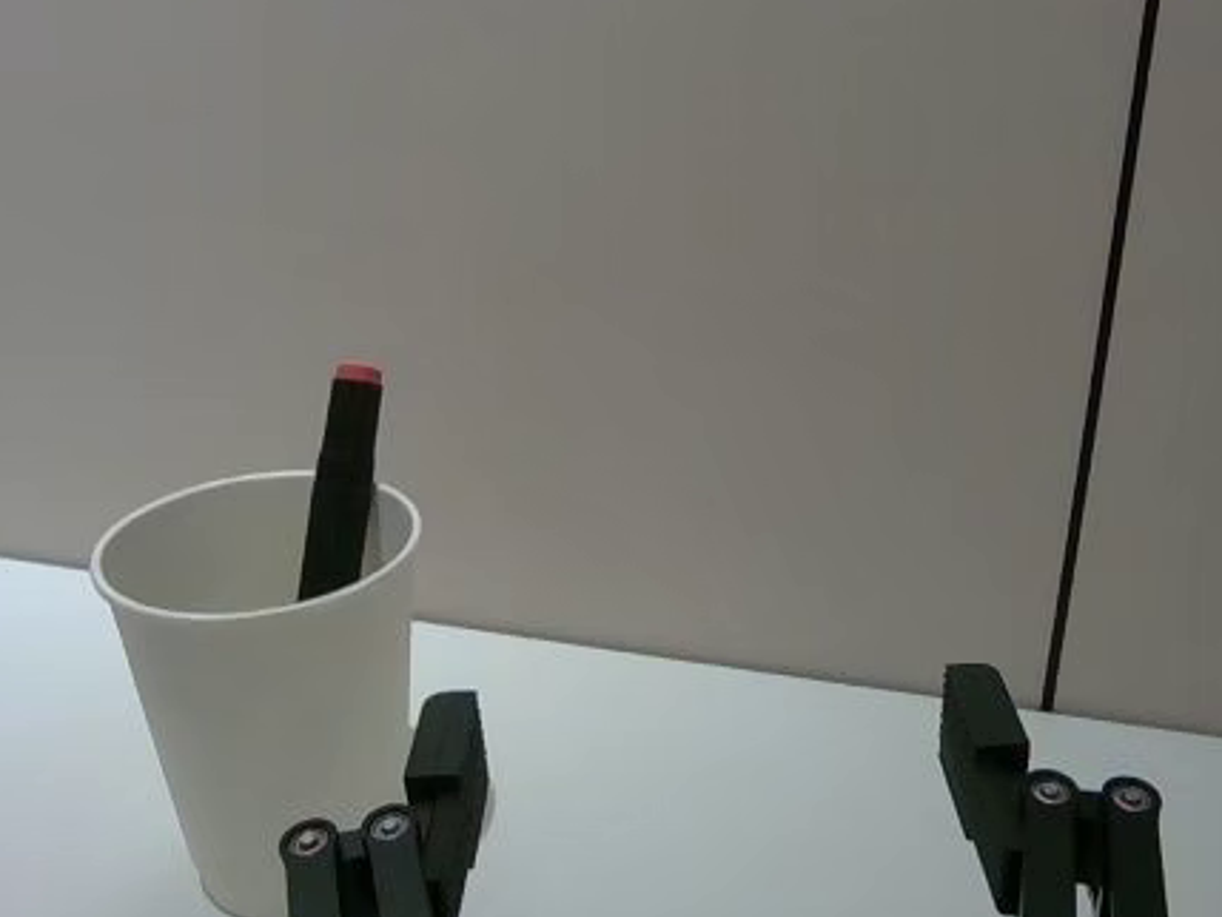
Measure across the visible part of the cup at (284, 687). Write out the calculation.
Actual size ≈ 7.4 cm
Endpoints: (151, 735), (409, 643)
Size in the image = √((409 − 151)² + (735 − 643)²) = 274 px
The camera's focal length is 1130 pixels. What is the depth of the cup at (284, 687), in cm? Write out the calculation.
Depth = focal length × actual size / size in the image = 1130 × 7.4 / 274 = 30.5 cm
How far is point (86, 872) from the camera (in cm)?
34.8
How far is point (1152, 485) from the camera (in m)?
0.406
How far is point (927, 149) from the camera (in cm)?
38.0
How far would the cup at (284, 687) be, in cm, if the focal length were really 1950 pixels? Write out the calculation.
Depth = focal length × actual size / size in the image = 1950 × 7.4 / 274 = 52.7 cm
